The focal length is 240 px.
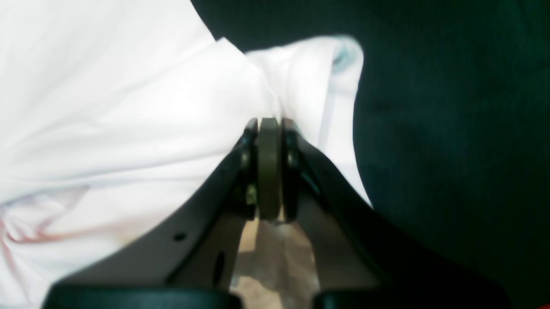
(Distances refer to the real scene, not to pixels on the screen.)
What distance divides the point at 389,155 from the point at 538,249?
102mm

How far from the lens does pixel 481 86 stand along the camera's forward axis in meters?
0.129

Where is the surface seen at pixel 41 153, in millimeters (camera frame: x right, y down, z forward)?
(-157, -1, 156)

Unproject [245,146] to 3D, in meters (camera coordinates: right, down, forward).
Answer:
(-0.012, -0.003, 0.093)

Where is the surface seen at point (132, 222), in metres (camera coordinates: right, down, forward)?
(-0.090, 0.042, 0.146)

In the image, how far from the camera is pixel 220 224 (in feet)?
0.222

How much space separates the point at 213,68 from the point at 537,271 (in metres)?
0.224

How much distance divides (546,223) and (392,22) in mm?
144

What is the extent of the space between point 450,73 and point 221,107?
0.424 ft

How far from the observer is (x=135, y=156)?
0.476 feet

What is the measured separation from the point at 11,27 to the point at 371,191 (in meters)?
0.261

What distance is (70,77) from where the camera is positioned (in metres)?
0.155

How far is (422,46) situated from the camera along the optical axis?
0.130 m

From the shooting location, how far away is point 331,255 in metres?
0.069

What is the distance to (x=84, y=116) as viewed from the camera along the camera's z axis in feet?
0.506

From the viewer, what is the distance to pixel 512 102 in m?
0.128

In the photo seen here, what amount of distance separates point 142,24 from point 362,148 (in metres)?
0.156

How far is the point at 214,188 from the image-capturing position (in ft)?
0.249
